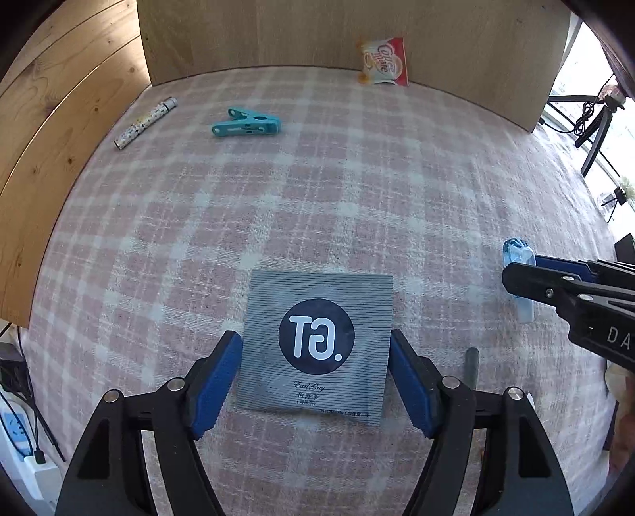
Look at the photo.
Operator: Along the viewing direction, how far away is pixel (227, 212)?
Robot: Depth: 14.2 centimeters.
Operator: I need to know: is the grey tea sachet seen at (318, 341) over 5 centimeters from the camera?
Robot: Yep.
Operator: Which object lies further away from the lens, the bench seen at (357, 191) or the patterned pen seen at (146, 122)?
Robot: The patterned pen is farther.
Operator: From where this photo was taken, how far away is the teal clip seen at (247, 124)?
Robot: 16.0 centimeters, roughly.
Operator: Which is nearer to us in this shot, pixel (301, 239) or pixel (350, 384)?
Robot: Pixel (350, 384), it seems.
Operator: Estimate the real-world distance between the bench seen at (357, 191) and the patterned pen seen at (146, 122).
Robot: It comes to 23.0 centimeters.
Operator: Any idea how far the grey tea sachet seen at (318, 341) is from pixel (301, 239)?
Robot: I'd say 5.7 centimeters.
Operator: What distance separates pixel (323, 347) from the camera?
Robot: About 10.9 centimeters.
